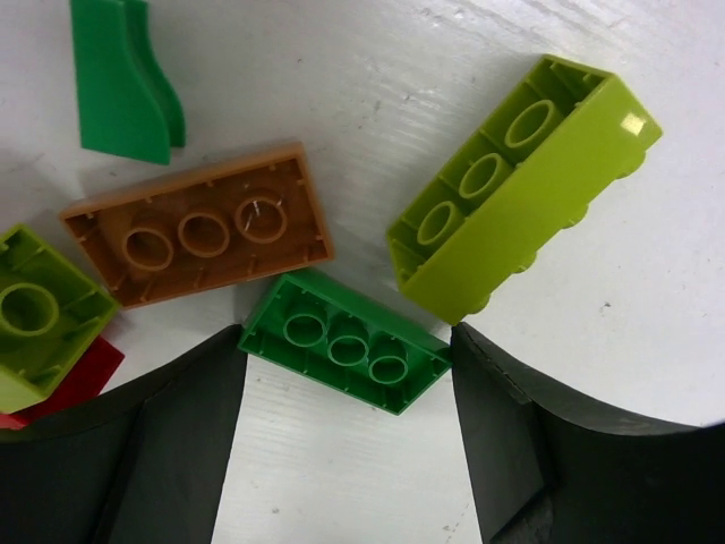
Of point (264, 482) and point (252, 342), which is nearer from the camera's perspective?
point (252, 342)

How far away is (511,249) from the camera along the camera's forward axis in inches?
4.13

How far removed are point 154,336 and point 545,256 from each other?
13.1cm

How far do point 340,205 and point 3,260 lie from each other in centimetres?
8.5

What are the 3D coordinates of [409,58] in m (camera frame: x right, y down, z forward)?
(0.011, -0.053, 0.108)

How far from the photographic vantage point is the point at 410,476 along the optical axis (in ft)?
0.68

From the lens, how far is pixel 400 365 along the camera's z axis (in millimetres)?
150

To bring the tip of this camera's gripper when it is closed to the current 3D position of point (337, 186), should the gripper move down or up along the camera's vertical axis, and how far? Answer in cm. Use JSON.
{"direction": "up", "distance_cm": 4.4}

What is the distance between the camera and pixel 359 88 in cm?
11.2

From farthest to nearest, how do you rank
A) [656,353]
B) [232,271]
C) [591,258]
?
[656,353]
[591,258]
[232,271]

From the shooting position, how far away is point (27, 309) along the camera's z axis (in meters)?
0.11

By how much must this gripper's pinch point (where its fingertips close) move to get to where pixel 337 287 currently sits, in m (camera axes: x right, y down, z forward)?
(-0.003, -0.016, -0.012)

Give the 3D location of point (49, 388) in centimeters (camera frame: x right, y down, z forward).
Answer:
(-7.3, 2.6, 10.2)

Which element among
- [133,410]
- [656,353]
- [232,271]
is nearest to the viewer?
[133,410]

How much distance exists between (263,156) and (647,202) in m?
0.12

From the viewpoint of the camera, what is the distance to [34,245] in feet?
0.36

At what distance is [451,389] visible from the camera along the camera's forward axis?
175mm

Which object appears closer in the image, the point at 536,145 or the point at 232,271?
the point at 536,145

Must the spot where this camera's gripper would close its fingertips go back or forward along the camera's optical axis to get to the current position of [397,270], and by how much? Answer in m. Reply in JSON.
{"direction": "back", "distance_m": 0.034}

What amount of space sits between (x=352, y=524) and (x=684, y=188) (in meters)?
0.20

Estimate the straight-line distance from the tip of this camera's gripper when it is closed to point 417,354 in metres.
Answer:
0.02

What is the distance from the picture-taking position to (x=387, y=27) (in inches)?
4.11

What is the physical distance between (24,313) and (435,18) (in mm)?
123

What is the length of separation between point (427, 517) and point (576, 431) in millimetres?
195

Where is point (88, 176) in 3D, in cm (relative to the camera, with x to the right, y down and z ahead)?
(-7.3, -2.6, 11.8)

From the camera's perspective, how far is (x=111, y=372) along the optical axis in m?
0.13
